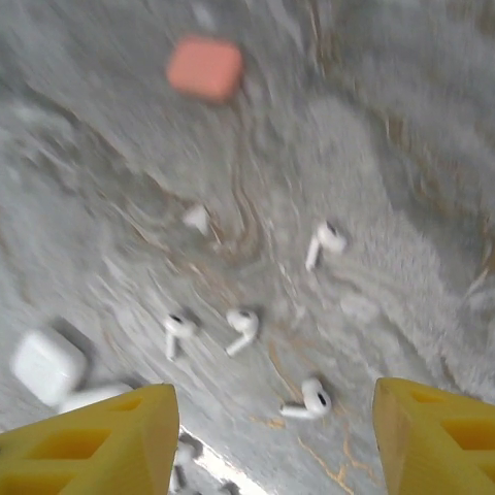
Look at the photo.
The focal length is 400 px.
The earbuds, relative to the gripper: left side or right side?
right
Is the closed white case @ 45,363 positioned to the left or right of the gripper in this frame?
left
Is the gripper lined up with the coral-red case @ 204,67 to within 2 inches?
no
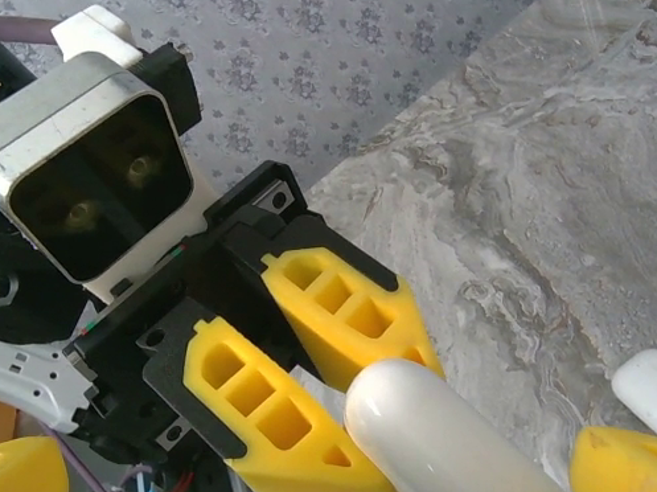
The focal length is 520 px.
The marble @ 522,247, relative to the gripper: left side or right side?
right
